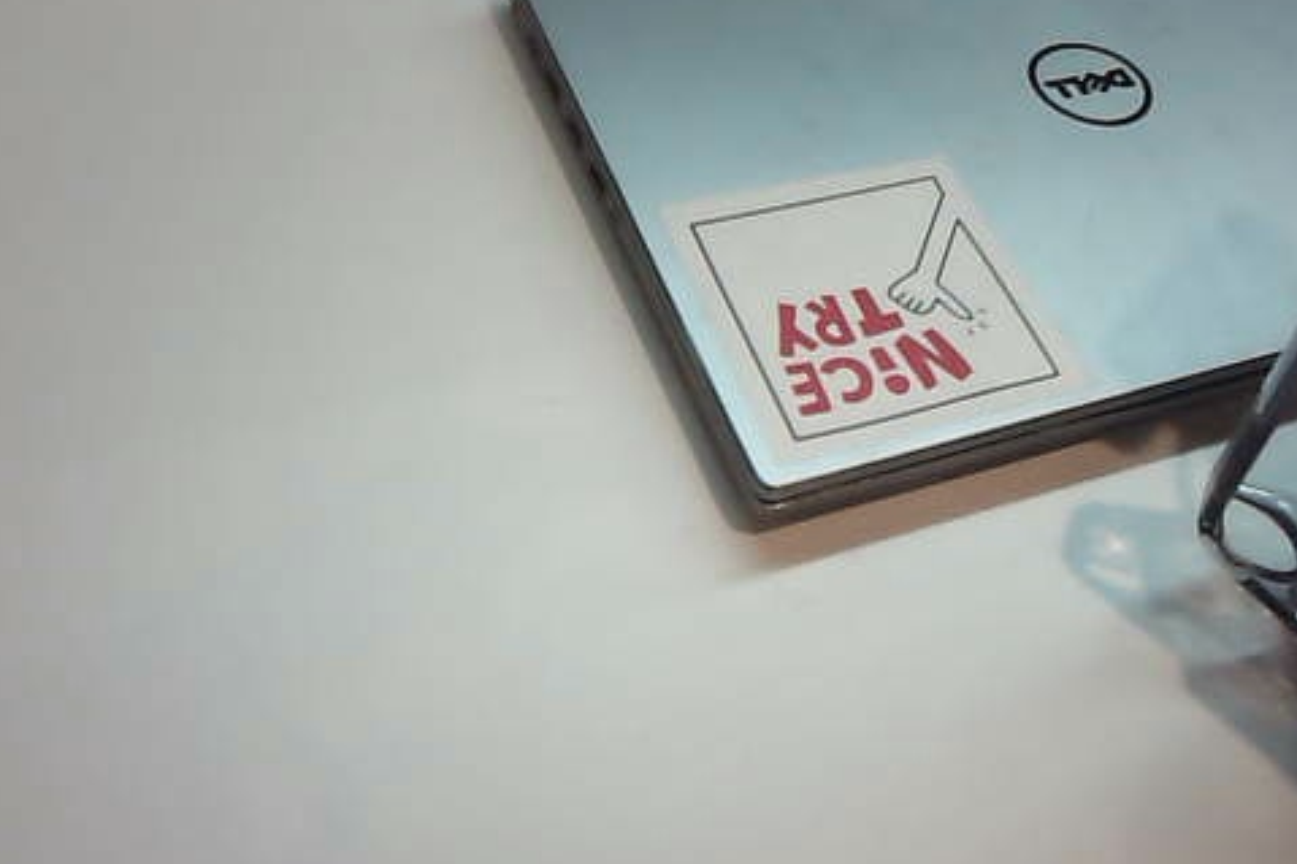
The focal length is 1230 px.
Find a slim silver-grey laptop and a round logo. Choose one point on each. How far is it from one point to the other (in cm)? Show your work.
Slim silver-grey laptop: pixel (976, 174), depth: about 36.3 cm
Round logo: pixel (1089, 82), depth: about 39.5 cm
Gap across the image: about 5.6 cm
Depth gap = 39.5 - 36.3 = 3.2 cm
Straight-line distance = sqrt(gap across the image^2 + depth gap^2) = sqrt(5.6^2 + 3.2^2) = 6.4 cm
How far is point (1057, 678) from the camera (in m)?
0.293
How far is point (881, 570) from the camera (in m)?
0.305
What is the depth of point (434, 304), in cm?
33.7
